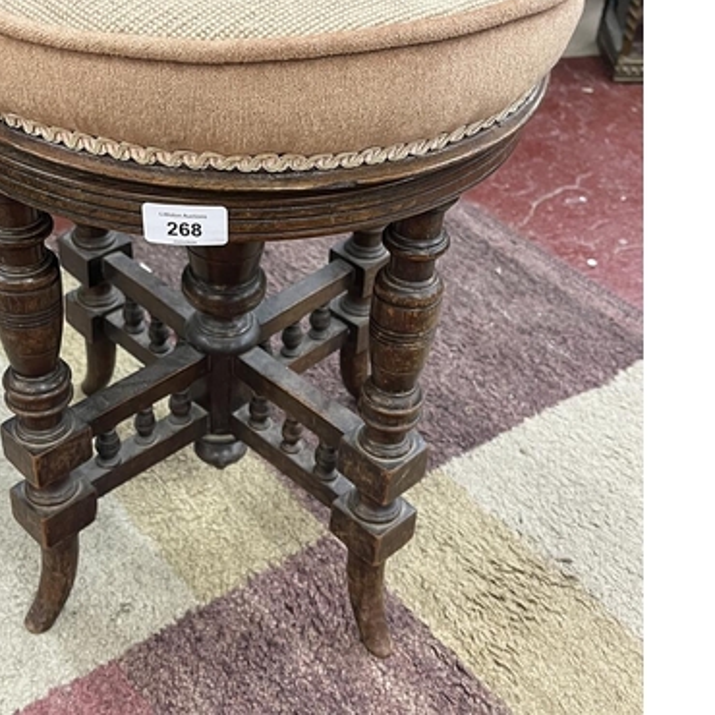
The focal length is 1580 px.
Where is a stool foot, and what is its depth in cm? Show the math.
Position in the image: (370, 603)
Opposite edges: (360, 557), (381, 656)
Size in the image = sqrt((381 - 360)**2 + (656 - 557)**2) = 101 px
True size ~ 6.6 cm
Distance = focal length * true size / size in the image = 1580 * 6.6 / 101 = 103.2 cm
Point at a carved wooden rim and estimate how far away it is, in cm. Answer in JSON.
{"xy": [234, 190], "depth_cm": 81.3}
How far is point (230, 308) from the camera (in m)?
1.08
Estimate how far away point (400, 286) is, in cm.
91.4
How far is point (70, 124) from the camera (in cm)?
80.9
